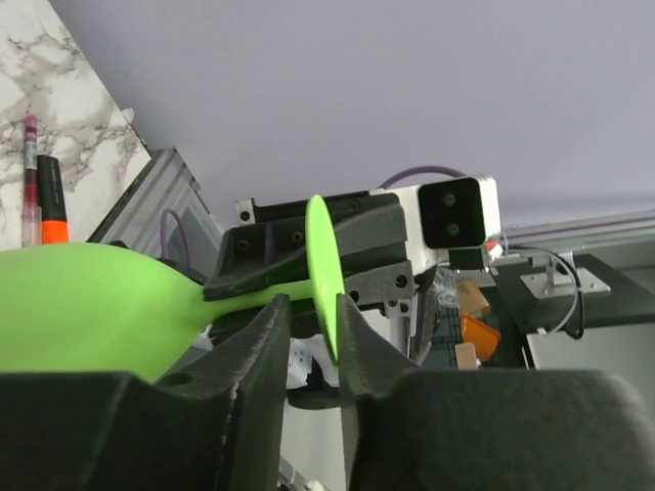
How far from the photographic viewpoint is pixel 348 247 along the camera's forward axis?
0.208 m

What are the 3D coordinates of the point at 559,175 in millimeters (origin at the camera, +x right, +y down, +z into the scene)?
(360, -118, 627)

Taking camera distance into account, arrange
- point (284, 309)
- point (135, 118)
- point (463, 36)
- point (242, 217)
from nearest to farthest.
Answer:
point (284, 309) → point (242, 217) → point (463, 36) → point (135, 118)

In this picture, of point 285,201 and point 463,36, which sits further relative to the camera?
point 285,201

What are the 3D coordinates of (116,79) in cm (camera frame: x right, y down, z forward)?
(-31.1, -24.8, 57.5)

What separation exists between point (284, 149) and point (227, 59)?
0.153 metres

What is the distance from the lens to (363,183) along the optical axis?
672mm

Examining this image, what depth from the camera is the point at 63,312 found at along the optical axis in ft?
0.492

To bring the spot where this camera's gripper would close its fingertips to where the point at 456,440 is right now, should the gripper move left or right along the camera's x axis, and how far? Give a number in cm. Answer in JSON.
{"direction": "right", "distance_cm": 1.6}

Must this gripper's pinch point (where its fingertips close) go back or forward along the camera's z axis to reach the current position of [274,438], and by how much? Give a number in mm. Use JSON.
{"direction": "back", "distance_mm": 57}

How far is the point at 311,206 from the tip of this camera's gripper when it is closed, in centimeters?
3.5

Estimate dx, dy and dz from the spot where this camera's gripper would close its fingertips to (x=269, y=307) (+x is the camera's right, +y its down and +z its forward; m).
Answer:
(-0.013, -0.001, -0.023)

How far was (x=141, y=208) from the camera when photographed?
1.896ft

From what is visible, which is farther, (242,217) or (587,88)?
(587,88)

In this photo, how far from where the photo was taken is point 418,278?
320 mm

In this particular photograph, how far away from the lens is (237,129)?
0.621 m

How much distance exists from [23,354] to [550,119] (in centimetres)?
63.6

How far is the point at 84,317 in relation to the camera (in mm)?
151

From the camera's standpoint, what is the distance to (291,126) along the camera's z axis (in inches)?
23.92

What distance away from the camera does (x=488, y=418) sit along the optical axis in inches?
1.25

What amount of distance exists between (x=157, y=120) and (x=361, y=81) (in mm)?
322

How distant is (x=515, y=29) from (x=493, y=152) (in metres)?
0.174

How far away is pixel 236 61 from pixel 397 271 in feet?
1.486

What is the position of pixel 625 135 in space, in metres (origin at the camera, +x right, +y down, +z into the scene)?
(0.426, -0.166, 0.572)

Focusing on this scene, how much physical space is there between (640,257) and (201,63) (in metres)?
2.716

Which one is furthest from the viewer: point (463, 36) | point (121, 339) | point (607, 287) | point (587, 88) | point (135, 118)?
point (607, 287)

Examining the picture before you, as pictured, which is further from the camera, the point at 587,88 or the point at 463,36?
the point at 587,88
